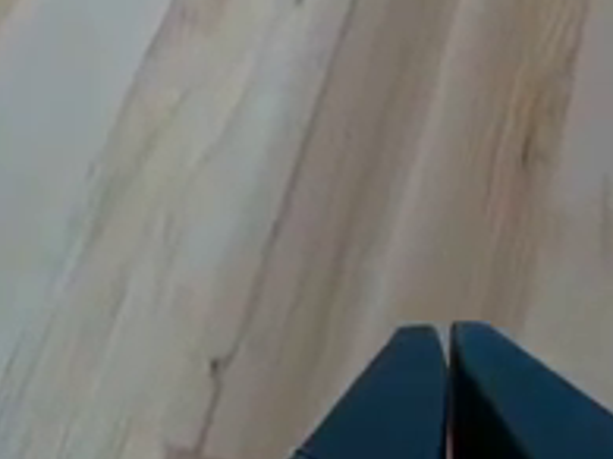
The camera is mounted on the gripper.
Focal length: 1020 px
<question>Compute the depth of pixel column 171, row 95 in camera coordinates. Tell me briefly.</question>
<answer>31.0 centimetres or so.</answer>
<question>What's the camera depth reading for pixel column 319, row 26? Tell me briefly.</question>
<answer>Close to 33.0 centimetres.</answer>
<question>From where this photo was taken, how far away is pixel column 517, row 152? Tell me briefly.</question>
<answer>Pixel column 517, row 152 sits about 32.1 centimetres away.</answer>
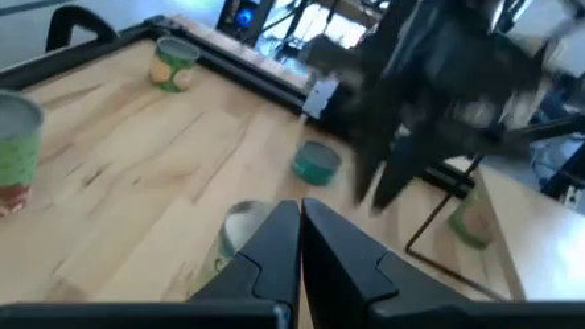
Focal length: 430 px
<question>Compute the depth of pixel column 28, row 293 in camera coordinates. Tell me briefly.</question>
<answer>30.6 centimetres or so.</answer>
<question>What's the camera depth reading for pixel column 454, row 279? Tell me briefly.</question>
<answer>Close to 56.0 centimetres.</answer>
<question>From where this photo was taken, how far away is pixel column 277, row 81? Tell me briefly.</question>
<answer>Pixel column 277, row 81 sits about 77.3 centimetres away.</answer>
